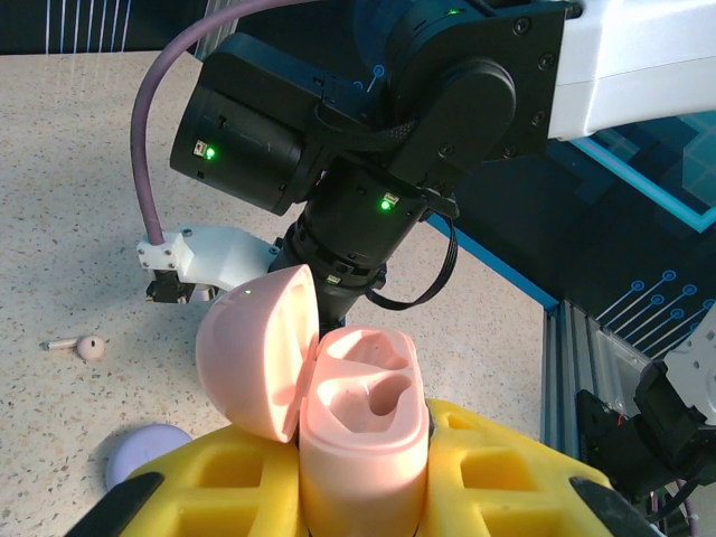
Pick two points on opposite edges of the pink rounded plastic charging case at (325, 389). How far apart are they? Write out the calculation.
Physical size ≈ 4.6 cm
Edge pixels: (246, 284), (420, 515)
Size in the image = √((420 − 246)² + (515 − 284)²) = 289 px
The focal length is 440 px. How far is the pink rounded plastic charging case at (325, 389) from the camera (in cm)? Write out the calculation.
Depth = focal length × physical size ÷ size in the image = 440 × 4.6 ÷ 289 = 7.0 cm
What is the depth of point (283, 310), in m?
0.072
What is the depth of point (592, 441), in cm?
46.5
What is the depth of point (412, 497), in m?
0.062
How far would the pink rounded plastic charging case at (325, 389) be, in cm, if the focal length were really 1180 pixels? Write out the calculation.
Depth = focal length × physical size ÷ size in the image = 1180 × 4.6 ÷ 289 = 18.8 cm
